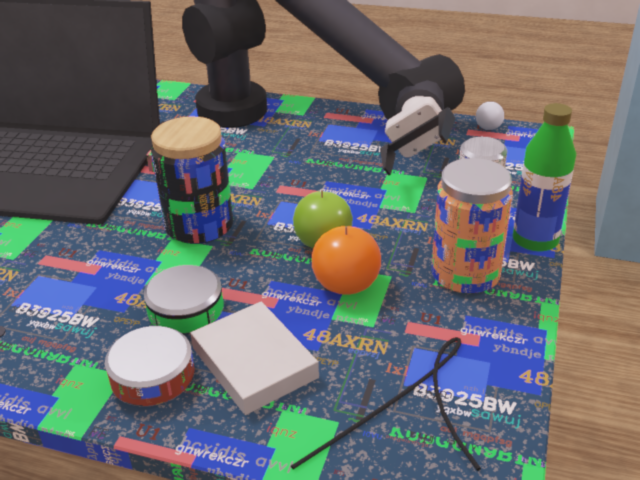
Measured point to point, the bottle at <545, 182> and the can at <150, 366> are 48.3 cm apart.
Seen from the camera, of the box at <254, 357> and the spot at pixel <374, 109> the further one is the spot at pixel <374, 109>.
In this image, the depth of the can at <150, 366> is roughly 75.2 cm.
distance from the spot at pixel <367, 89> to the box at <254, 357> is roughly 240.3 cm
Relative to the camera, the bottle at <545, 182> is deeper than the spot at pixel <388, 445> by 17.4 cm.
